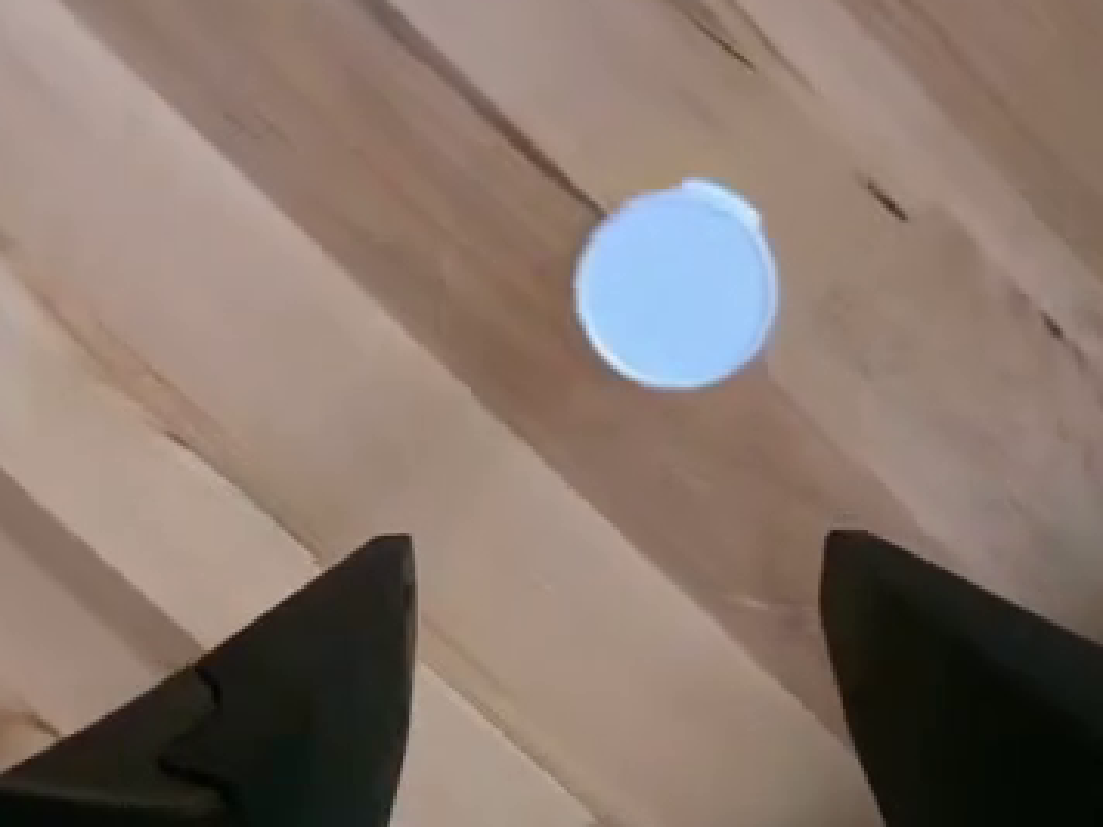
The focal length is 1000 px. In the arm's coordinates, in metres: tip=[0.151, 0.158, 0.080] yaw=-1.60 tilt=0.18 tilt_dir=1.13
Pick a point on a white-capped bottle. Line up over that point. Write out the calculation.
White-capped bottle: at (676, 286)
Spot straight below the gripper: (673, 360)
Offset right in the picture ≈ 0.001 m
Offset up in the picture ≈ 0.025 m
Picture right, in the arm's axes = (cos(yaw), sin(yaw)) = (cos(-1.60), sin(-1.60)) = (-0.029, -1.000)
Picture up, in the arm's axes = (-sin(yaw), cos(yaw)) = (1.000, -0.029)
Move = offset right × picture right + offset up × picture up = 0.001 × (-0.029, -1.000) + 0.025 × (1.000, -0.029) = (0.025, -0.002) m
Target = tip + move = (0.151, 0.158) + (0.025, -0.002) = (0.176, 0.156) m
Distance to move = √(0.025² + (-0.002)²) = 0.025 m
Lined up before moving (within 0.02 m)? 0.025 ≥ 0.02, so no
